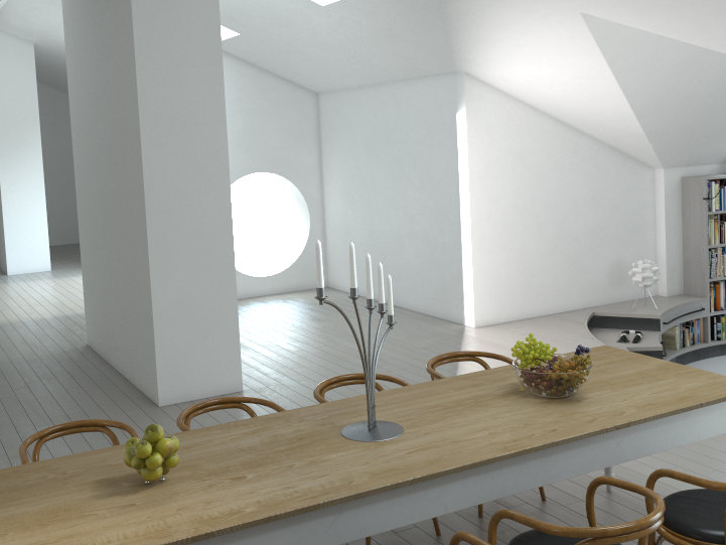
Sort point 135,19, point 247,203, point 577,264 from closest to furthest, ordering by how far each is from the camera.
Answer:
point 135,19 < point 577,264 < point 247,203

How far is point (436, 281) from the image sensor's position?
981 cm

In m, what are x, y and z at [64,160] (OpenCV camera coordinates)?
(-6.42, -2.40, 18.94)

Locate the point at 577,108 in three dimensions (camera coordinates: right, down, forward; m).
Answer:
(2.16, -1.65, 8.93)

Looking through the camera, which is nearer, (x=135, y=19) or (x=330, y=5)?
(x=135, y=19)

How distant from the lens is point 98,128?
794cm

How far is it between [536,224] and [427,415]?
19.3 ft

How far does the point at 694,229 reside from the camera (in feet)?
33.7

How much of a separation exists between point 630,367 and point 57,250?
15535 millimetres

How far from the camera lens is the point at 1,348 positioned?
9376mm

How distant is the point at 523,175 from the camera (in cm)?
938

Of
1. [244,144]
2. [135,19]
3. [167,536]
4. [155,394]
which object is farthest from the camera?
[244,144]

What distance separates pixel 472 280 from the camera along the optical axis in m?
9.21

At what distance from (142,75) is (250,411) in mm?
3212

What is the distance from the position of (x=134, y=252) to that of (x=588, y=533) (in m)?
5.08

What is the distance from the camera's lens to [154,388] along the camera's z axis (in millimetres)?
7117

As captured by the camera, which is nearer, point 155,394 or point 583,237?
point 155,394

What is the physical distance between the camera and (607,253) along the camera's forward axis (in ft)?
33.0

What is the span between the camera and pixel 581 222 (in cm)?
984

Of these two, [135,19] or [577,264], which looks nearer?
[135,19]

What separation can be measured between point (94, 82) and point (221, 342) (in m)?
2.69

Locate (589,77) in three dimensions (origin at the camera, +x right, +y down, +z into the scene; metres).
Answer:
(2.02, -1.74, 7.91)

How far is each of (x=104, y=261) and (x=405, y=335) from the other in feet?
9.96
